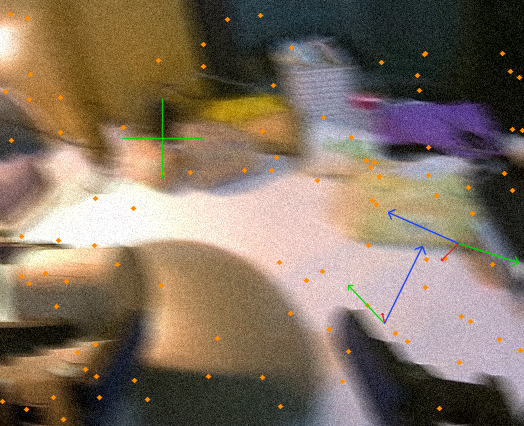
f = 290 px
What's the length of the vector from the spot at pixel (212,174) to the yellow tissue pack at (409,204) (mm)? 226 millimeters
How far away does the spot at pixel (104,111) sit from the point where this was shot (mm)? 425 millimeters
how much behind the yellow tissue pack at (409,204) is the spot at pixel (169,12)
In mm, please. 126 millimeters
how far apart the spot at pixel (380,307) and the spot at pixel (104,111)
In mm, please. 499 millimeters
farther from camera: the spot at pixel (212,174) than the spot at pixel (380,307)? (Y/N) Y
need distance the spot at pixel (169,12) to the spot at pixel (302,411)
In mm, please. 511 millimeters
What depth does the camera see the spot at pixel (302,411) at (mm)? 150 millimeters
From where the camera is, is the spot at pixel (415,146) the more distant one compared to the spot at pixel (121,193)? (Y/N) N
